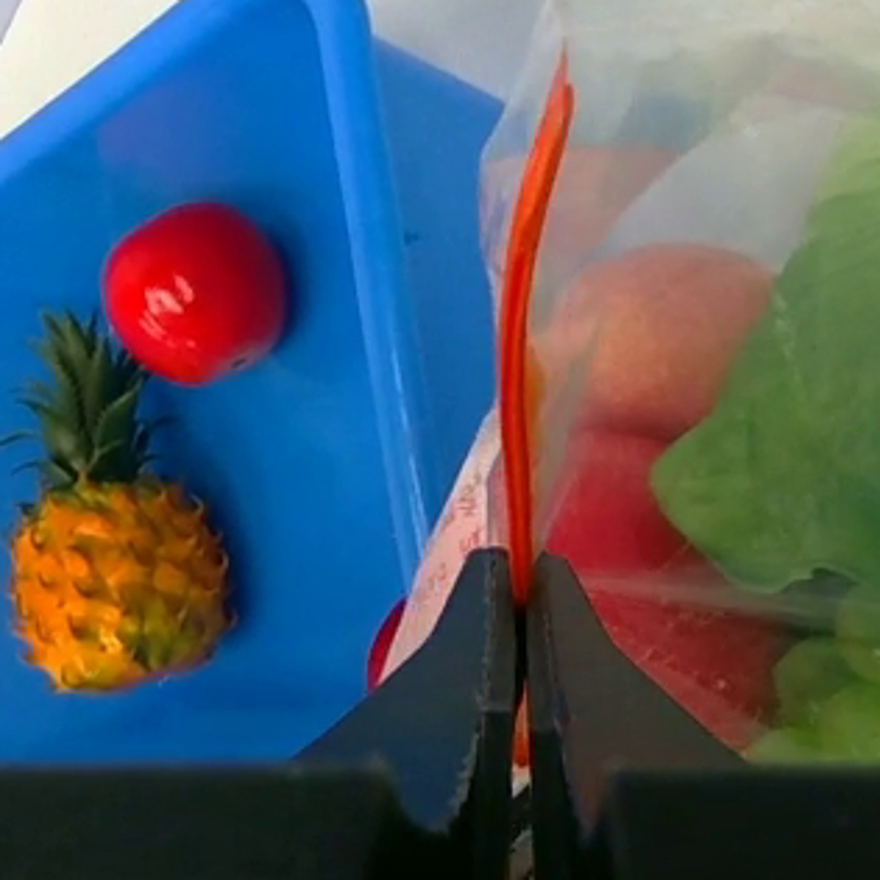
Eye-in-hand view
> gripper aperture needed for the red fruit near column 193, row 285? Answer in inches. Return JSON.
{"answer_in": 3.1}
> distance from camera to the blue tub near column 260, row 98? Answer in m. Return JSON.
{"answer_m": 0.404}
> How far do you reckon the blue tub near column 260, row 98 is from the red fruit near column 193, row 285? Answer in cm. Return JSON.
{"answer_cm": 10.0}
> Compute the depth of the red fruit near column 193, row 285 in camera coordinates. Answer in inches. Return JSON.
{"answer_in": 18.5}
